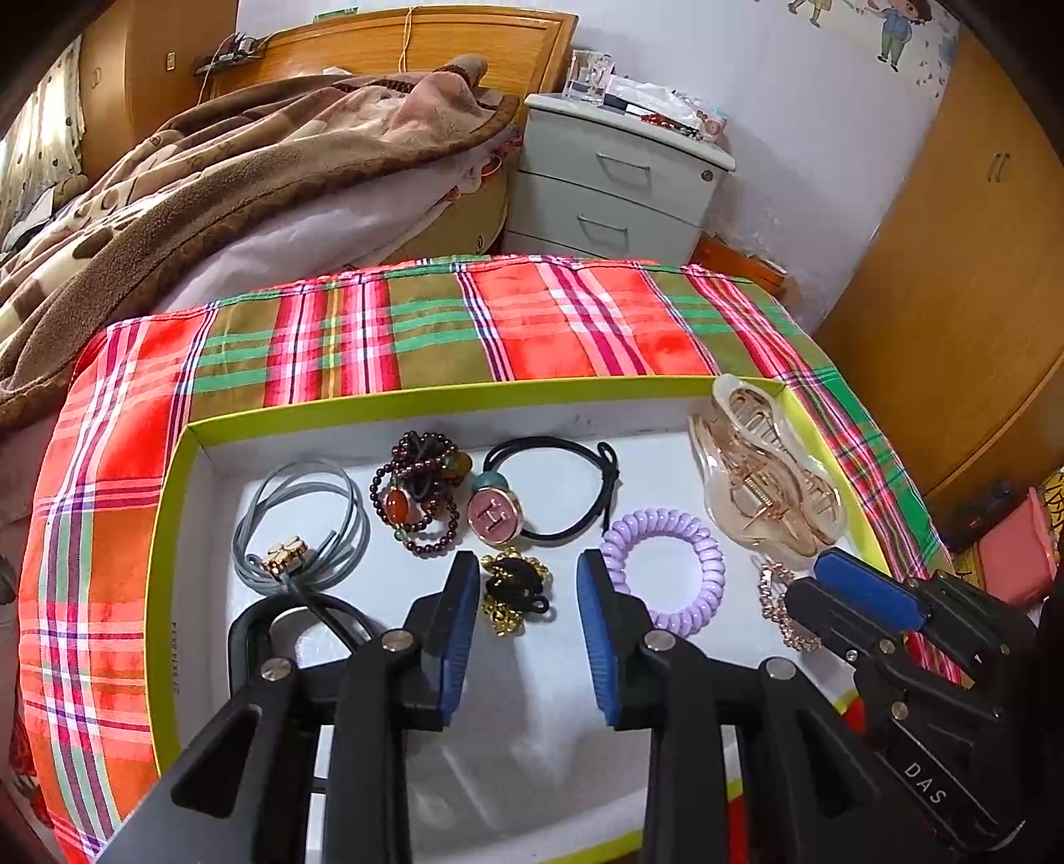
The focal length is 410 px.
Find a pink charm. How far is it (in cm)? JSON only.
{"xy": [497, 520], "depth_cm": 13.5}
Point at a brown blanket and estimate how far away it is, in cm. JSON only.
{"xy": [267, 172], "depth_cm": 30.0}
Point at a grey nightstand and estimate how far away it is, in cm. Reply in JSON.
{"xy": [604, 184], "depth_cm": 63.5}
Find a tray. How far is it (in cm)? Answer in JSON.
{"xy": [530, 775], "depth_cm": 9.8}
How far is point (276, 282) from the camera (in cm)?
32.0
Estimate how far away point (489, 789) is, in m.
0.09
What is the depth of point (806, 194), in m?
0.80
